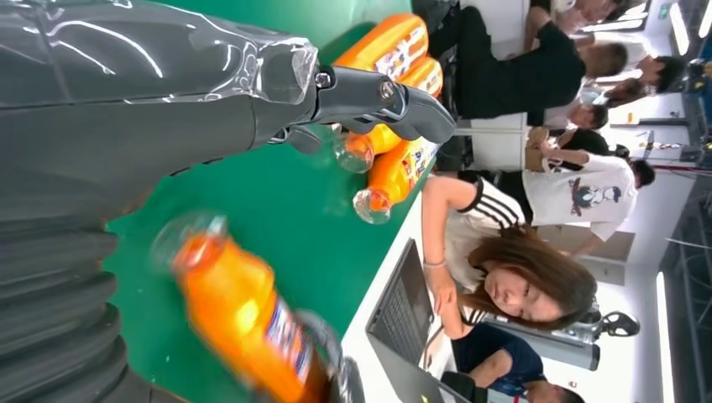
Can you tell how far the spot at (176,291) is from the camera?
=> The camera is 32.2 centimetres from the spot at (176,291).
